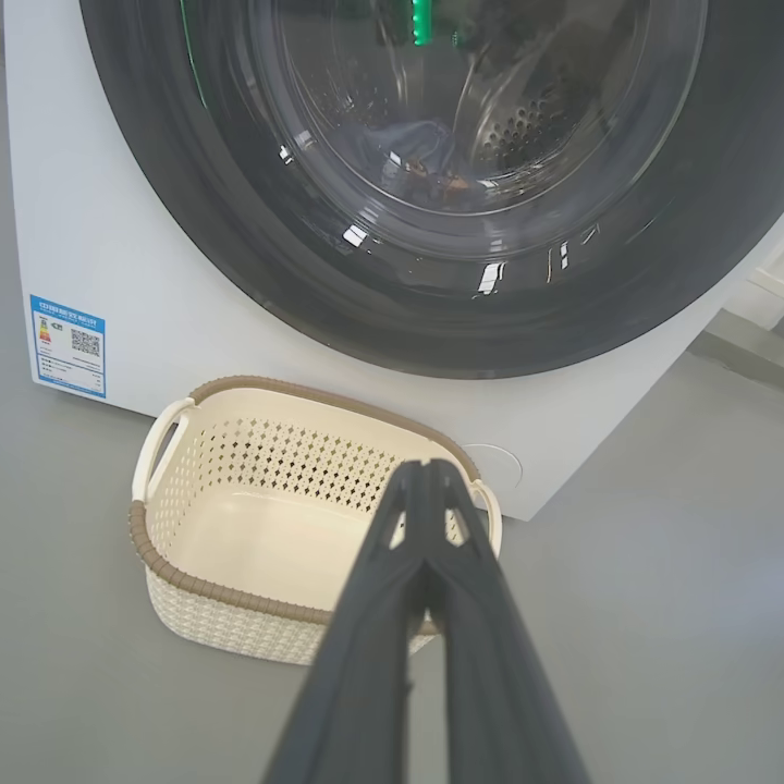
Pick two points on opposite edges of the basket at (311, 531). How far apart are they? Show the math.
True span ≈ 23.2 cm
Endpoints: (280, 661), (345, 397)
Span in the image = sqrt((345 - 280)^2 + (661 - 397)^2) = 272 px
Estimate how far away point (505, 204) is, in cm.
42.8
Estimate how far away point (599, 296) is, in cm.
40.4
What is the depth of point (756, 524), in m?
0.906
